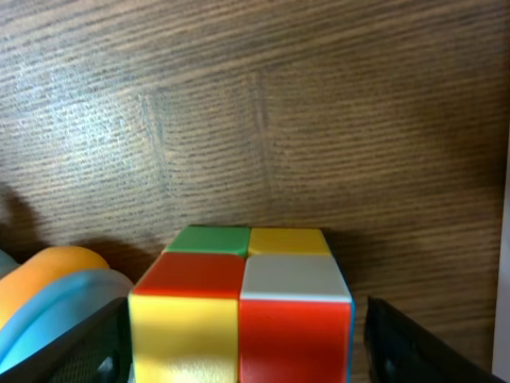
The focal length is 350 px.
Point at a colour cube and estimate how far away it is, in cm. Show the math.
Location: (243, 307)
Opposite edges: (129, 304), (354, 304)
Apparent size = 354 - 129 = 225 px
Physical size: about 4.9 cm
Distance = focal length * physical size / apparent size = 350 * 4.9 / 225 = 7.6 cm
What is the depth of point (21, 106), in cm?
12.1
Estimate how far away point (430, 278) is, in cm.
12.2
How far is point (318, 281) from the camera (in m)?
0.081
